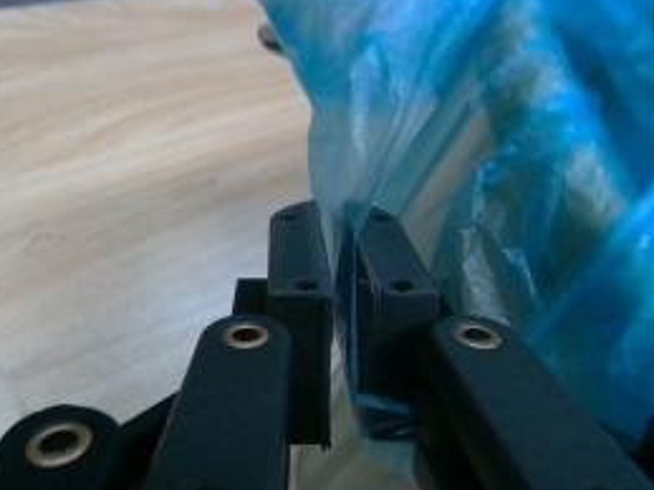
Distance from camera to pixel 248,61: does it exceed 190 mm? yes
Distance from camera to pixel 112,29: does it exceed 300 mm? yes
Distance from camera to pixel 175,51: does it exceed 200 mm? yes
